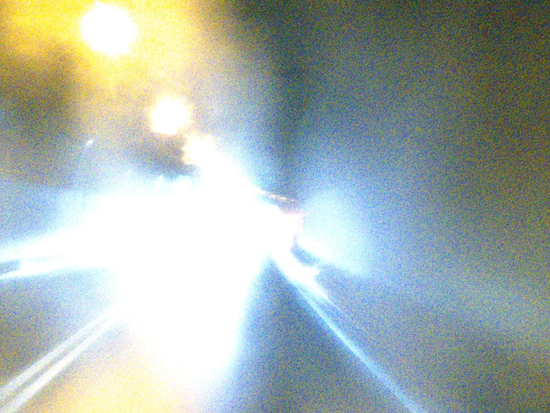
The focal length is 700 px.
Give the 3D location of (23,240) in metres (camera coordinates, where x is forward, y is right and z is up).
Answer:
(22.65, -8.27, -1.04)

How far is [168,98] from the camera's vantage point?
70.8 feet

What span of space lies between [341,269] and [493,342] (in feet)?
39.3

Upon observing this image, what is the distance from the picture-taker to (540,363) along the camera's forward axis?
7.01m

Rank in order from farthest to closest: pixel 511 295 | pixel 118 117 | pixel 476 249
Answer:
pixel 118 117, pixel 476 249, pixel 511 295

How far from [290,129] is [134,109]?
7.50 metres

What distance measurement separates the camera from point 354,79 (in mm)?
16372

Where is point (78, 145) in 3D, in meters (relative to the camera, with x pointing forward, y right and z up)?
(28.15, -7.97, 2.36)

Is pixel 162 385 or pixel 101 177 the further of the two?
pixel 101 177

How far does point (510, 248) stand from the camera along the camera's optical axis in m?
8.53

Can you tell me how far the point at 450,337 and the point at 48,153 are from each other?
1965 centimetres

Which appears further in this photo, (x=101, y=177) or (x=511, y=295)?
(x=101, y=177)

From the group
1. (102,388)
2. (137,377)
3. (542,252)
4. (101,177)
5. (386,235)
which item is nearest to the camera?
(102,388)

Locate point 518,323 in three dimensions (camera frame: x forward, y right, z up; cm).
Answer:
(801, 273, -125)

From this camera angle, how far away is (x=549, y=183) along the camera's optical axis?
7.60 metres

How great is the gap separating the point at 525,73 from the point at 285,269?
50.5ft

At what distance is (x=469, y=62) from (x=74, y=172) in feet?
72.8

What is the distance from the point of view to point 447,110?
10657 mm

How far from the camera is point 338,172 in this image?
74.7ft

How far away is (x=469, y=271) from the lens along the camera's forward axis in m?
9.95

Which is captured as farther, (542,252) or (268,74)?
(268,74)

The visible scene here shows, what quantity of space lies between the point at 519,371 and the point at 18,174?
19.0 metres

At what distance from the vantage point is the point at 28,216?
76.4ft
